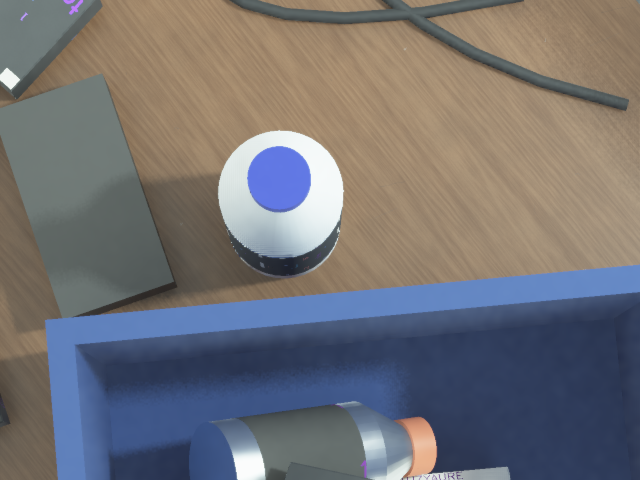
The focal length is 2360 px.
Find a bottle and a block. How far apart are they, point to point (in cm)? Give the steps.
Bottle: at (313, 444), depth ≈ 117.2 cm
Block: at (85, 199), depth ≈ 125.0 cm
Difference across the image ≈ 17.2 cm
Depth difference = 125.0 - 117.2 = 7.8 cm
Total distance = √(difference across the image² + depth difference²) = √(17.2² + 7.8²) = 18.9 cm
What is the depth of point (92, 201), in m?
1.250
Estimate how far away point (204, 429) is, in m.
1.177
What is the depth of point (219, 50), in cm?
129.2
